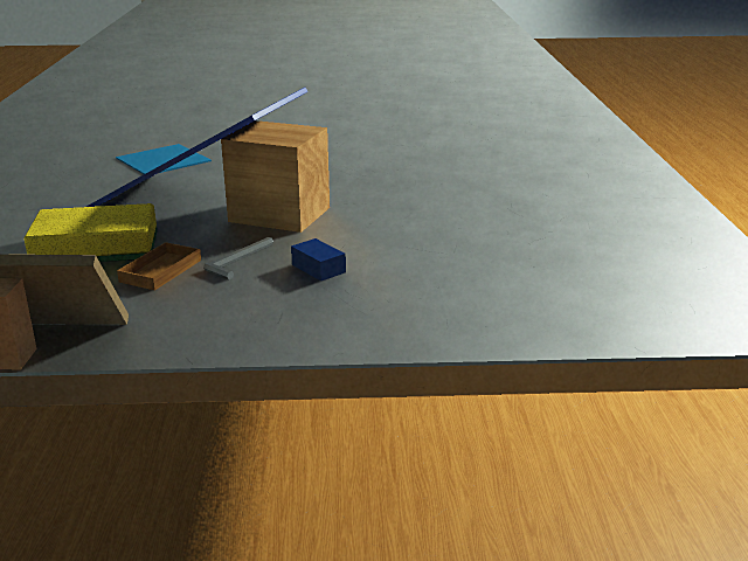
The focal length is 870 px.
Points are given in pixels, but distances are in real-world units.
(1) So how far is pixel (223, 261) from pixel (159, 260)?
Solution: approx. 64 mm
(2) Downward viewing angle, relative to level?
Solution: approx. 26°
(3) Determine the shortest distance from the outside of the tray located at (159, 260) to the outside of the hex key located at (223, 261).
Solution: approx. 16 mm
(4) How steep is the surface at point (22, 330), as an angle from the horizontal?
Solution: approx. 90°
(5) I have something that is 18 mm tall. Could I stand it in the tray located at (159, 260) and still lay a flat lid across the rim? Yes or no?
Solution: no
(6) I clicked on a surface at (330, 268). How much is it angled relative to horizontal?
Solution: approx. 90°
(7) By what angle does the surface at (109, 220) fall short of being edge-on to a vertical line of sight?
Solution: approx. 90°
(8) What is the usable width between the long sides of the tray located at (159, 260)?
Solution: approx. 37 mm
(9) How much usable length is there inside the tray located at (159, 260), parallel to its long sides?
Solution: approx. 67 mm
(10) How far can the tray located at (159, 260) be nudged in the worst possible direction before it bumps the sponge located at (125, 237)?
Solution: approx. 6 mm
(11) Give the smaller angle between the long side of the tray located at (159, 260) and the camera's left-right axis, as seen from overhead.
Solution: approx. 65°
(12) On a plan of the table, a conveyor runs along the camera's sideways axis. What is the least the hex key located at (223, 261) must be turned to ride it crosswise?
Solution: approx. 39°
